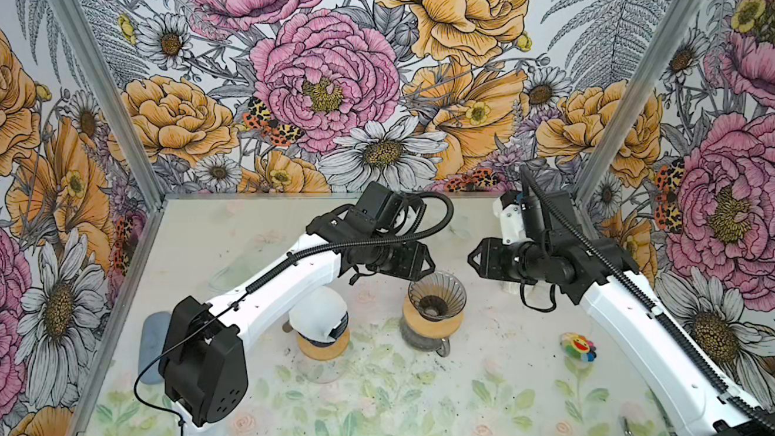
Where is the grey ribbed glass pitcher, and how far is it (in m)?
(416, 340), 0.926 m
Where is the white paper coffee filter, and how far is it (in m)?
(325, 308), 0.807 m
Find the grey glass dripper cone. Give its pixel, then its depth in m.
(440, 296), 0.895 m
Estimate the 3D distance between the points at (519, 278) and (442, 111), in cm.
53.8
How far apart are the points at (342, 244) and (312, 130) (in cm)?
60.1
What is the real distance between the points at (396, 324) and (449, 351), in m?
0.15
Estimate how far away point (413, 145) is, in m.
1.15
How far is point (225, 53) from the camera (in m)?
0.97
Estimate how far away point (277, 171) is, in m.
1.22
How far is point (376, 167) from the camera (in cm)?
121.3
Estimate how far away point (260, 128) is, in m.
1.11
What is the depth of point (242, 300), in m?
0.52
